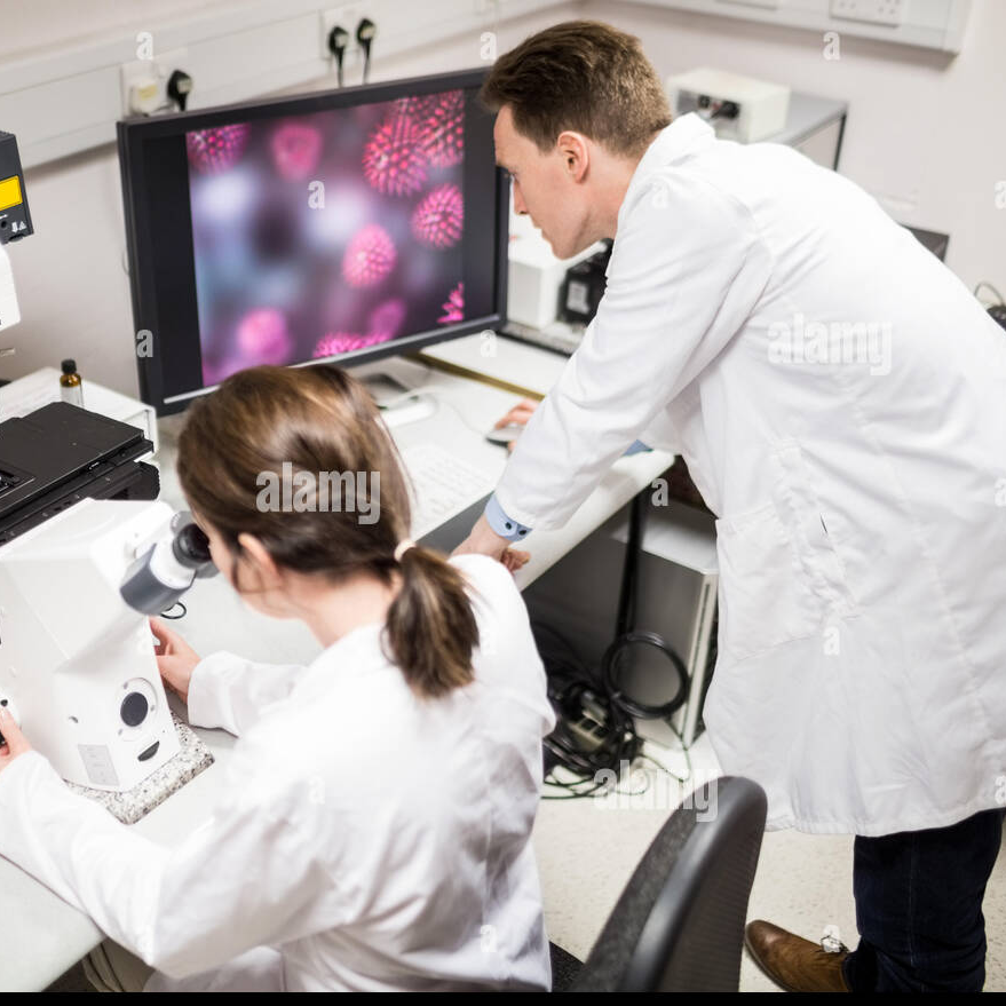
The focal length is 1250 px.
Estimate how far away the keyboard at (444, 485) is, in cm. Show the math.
Opposite edges: (407, 471), (498, 471)
Physical size ≈ 14.5 cm
Size in the image = 498 - 407 = 91 px
Distance from the camera = focal length · physical size / size in the image = 1250 · 14.5 / 91 = 199.2 cm
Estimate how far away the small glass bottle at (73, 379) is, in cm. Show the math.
Opposite edges: (68, 358), (73, 405)
Physical size ≈ 7.0 cm
Size in the image = √((73 - 68)² + (405 - 358)²) = 47 px
Distance from the camera = focal length · physical size / size in the image = 1250 · 7.0 / 47 = 186.2 cm
